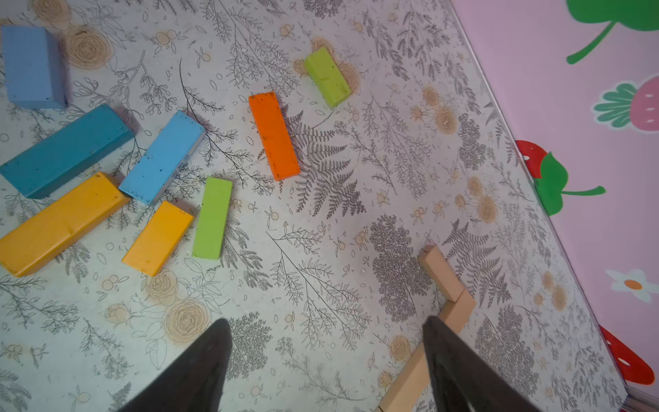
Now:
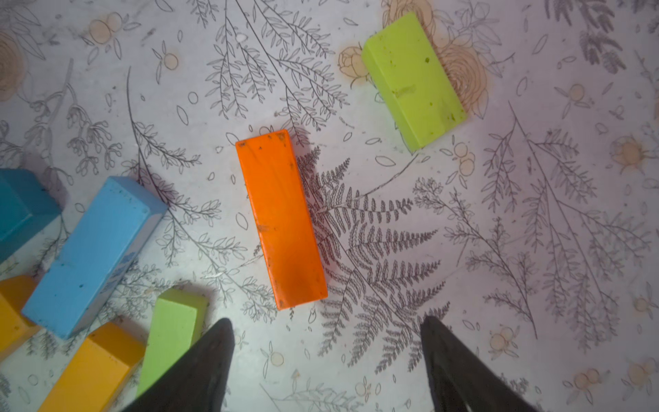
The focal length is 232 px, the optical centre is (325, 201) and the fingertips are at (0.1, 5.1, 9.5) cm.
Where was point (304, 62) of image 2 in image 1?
[277, 64]
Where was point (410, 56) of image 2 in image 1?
[326, 64]
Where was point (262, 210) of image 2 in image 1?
[265, 129]
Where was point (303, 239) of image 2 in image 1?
[286, 145]
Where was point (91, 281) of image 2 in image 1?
[166, 167]
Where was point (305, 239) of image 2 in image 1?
[287, 145]
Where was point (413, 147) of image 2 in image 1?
[331, 106]
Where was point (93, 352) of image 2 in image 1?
[169, 208]
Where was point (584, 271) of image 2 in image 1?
[409, 163]
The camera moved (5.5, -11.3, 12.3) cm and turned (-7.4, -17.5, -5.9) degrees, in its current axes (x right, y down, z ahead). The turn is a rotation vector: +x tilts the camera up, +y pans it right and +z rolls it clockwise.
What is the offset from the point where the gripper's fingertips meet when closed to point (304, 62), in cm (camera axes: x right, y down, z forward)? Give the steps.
Same point in image 1: (277, 64)
Lens distortion: small
Without the rotation = (277, 64) rotated by (7.4, 17.5, 5.9) degrees = (365, 20)
Parallax in x = 365 − 304 = 61 px
Pixels from centre = 365 − 325 = 40 px
Depth = (focal length × move right − pixels from centre × move ahead) / parallax = (232 × 5.5 − 40 × 12.3) / 61 = (1276 − 492) / 61 = 784 / 61 = 12.9 cm
Right of the camera ≈ -1.2 cm
Down from the camera ≈ -7.3 cm
Offset = (right, down, depth) − fingertips = (-1.2, -7.3, 12.9) − (0.1, 5.1, 9.5) = (-1.3, -12.4, 3.4) cm
Between the fingers? no
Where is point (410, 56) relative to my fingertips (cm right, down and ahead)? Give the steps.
Same point in image 1: (326, 64)
Lens distortion: small, but non-square pixels can throw off triangulation
Depth by eye ≈ 12.1 cm
Right of the camera ≈ 4.4 cm
Down from the camera ≈ -7.1 cm
Offset = (right, down, depth) − fingertips = (4.4, -7.1, 12.1) − (0.1, 5.1, 9.5) = (4.3, -12.2, 2.6) cm
Between the fingers? no
